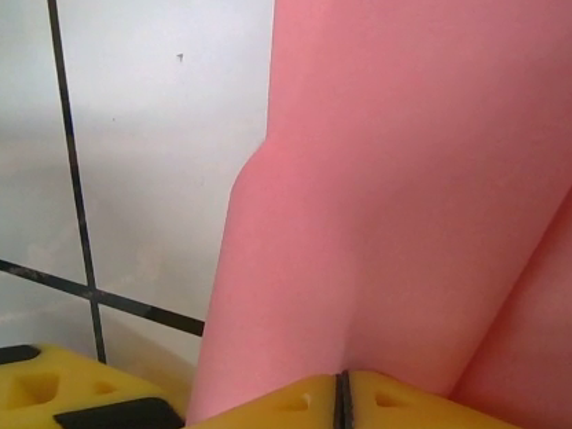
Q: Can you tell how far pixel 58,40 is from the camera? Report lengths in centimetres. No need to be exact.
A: Pixel 58,40 sits about 13 cm away.
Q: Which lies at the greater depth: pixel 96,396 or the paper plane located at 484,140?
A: That's pixel 96,396.
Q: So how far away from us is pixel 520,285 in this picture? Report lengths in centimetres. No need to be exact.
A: Estimated at 7 cm.
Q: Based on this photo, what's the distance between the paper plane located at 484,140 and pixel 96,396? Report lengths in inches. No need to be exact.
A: ~4 in
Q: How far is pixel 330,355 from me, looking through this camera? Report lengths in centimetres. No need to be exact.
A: Roughly 9 cm from the viewpoint.
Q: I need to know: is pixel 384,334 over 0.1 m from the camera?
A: No
